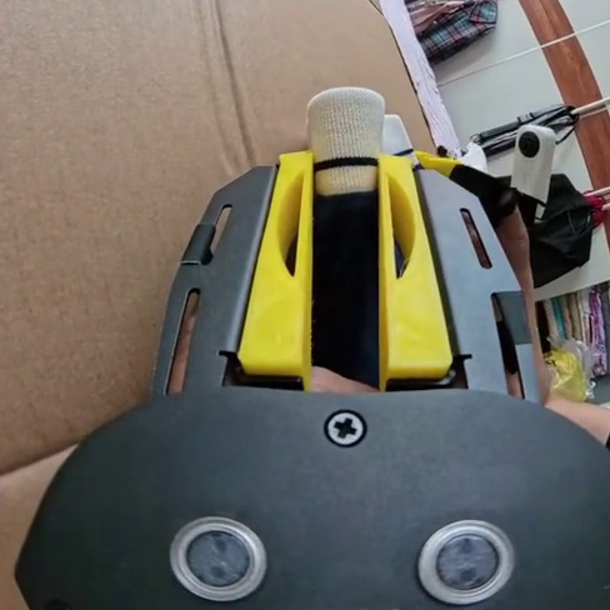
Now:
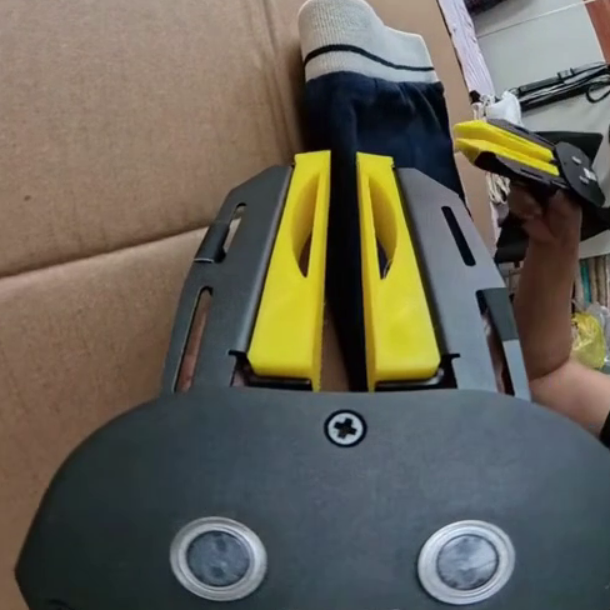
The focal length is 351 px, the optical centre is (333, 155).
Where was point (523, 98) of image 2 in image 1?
[485, 144]
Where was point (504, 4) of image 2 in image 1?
[462, 53]
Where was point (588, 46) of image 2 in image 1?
[546, 90]
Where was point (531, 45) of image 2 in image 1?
[490, 92]
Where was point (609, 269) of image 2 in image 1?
[582, 304]
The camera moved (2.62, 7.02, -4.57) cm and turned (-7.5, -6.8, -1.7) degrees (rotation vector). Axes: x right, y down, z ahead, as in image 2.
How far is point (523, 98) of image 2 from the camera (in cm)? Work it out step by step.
Match in image 1: (485, 144)
Lens distortion: too large to triangulate
Depth by eye ≈ 267.0 cm
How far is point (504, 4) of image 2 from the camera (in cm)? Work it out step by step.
Match in image 1: (462, 53)
Lens distortion: too large to triangulate
Depth by eye ≈ 272.0 cm
